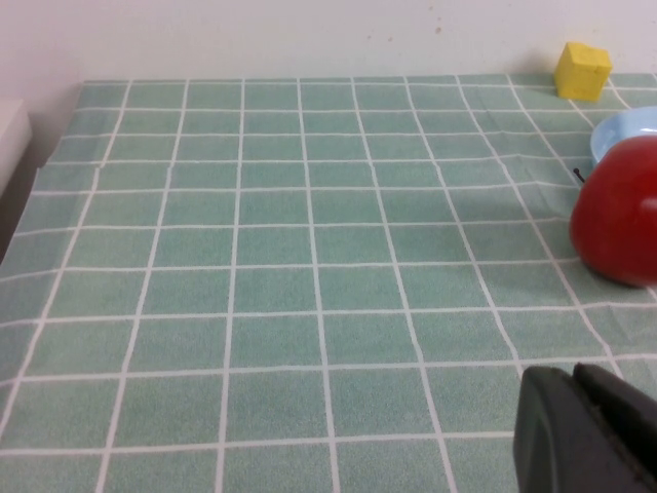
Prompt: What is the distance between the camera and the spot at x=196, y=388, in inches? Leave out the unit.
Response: 12.8

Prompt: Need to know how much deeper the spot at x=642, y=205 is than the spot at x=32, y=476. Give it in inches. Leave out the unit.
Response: 2.5

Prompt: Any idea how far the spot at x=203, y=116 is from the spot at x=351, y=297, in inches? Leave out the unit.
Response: 9.6

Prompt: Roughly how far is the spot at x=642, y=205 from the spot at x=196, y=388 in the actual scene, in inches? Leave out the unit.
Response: 10.4

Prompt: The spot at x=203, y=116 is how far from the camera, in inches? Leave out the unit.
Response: 21.0

